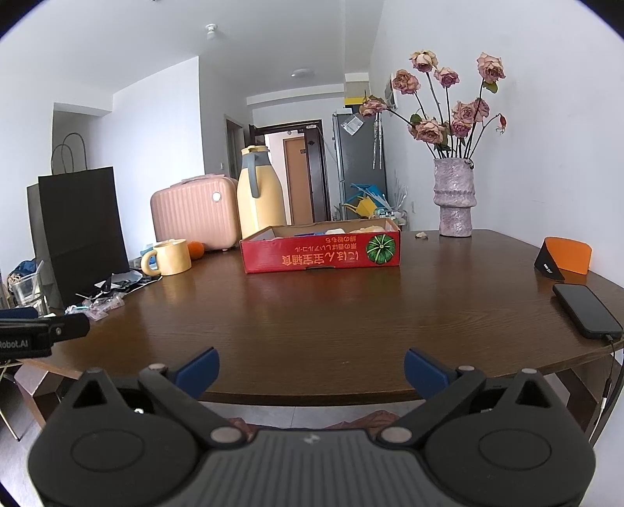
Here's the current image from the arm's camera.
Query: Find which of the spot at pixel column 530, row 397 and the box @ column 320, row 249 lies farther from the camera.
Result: The box @ column 320, row 249 is the more distant one.
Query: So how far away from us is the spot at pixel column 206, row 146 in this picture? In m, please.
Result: That's 2.863 metres.
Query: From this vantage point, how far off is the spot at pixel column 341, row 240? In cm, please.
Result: Approximately 55.8 centimetres.
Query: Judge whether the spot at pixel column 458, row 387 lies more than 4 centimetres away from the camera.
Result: Yes
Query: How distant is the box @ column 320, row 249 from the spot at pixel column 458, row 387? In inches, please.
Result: Straight line: 19.9 inches.
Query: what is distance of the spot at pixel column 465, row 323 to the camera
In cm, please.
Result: About 31.5 centimetres from the camera.
